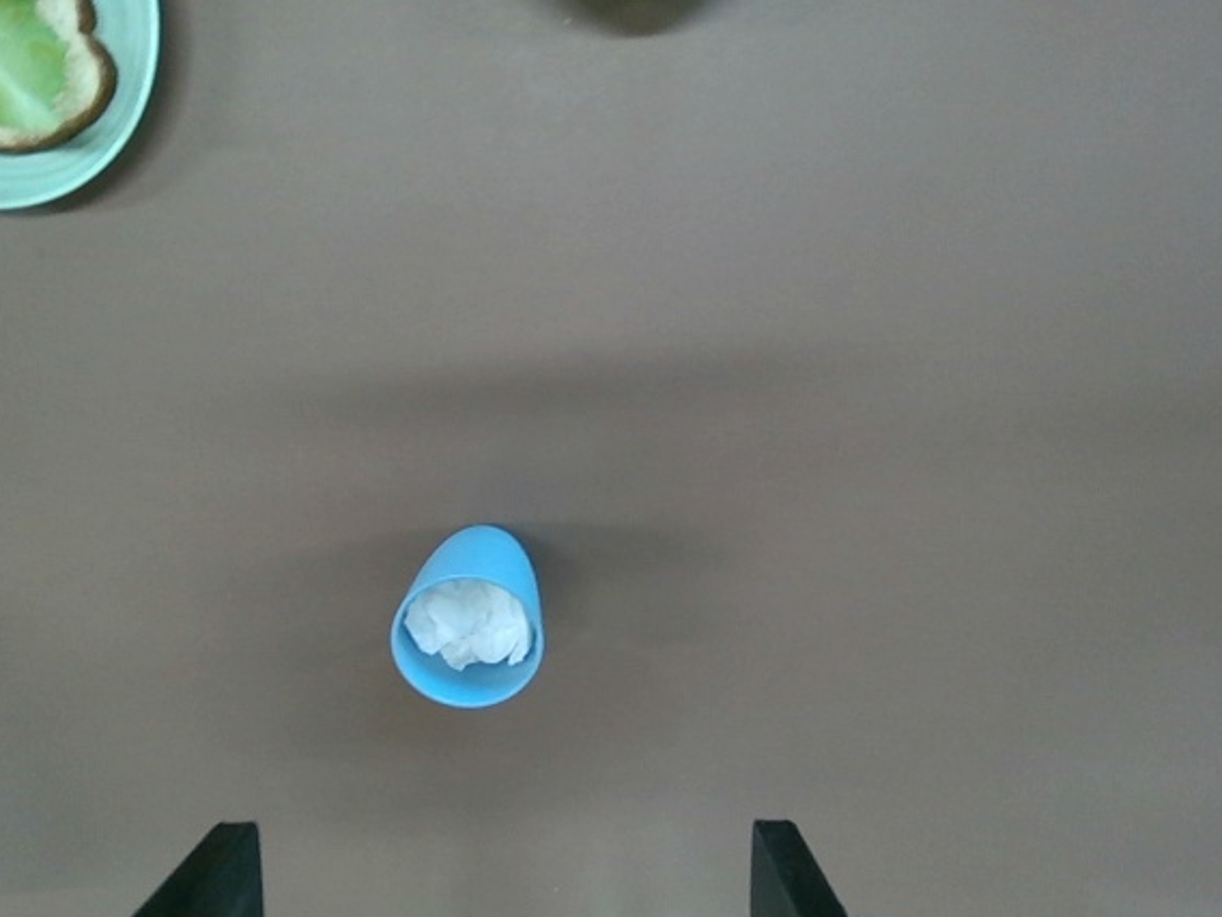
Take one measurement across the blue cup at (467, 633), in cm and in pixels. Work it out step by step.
Real size ≈ 10.4 cm
Edges: (467, 528), (467, 707)
Apparent size = 707 - 528 = 179 px
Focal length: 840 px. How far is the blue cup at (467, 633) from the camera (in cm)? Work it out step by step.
Depth = focal length · real size / apparent size = 840 · 10.4 / 179 = 48.8 cm
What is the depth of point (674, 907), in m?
0.63
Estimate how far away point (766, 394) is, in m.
0.49
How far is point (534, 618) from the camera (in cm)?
43.4
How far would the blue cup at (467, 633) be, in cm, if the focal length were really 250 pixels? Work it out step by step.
Depth = focal length · real size / apparent size = 250 · 10.4 / 179 = 14.5 cm
